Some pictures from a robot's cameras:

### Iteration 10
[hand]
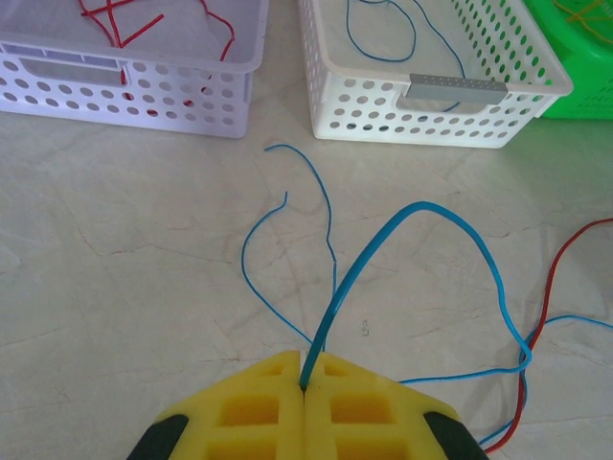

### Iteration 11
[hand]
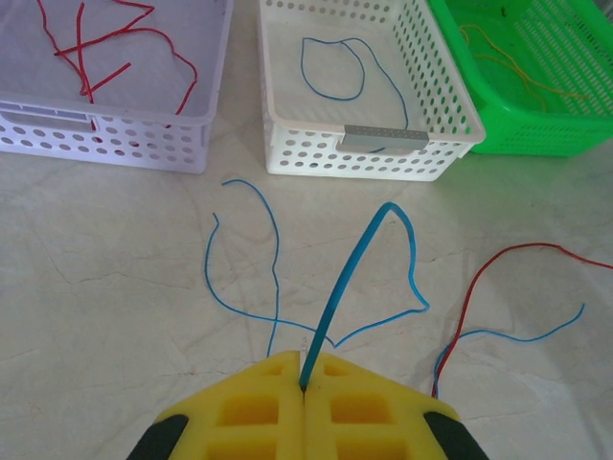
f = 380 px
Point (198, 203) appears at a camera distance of 35 centimeters.
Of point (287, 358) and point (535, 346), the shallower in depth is point (287, 358).
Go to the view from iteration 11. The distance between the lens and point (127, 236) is 32 centimeters.
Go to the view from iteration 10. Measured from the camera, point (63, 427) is 21 centimeters away.
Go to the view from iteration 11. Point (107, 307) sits 29 centimeters from the camera.
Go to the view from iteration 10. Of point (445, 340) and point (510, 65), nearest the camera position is point (445, 340).
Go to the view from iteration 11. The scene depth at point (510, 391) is 32 centimeters.
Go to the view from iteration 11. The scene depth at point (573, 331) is 37 centimeters.
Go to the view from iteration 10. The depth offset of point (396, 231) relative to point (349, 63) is -9 centimeters.
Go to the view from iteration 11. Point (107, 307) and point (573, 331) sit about 43 centimeters from each other.
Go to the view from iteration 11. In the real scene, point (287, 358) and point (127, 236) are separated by 28 centimeters, point to point.
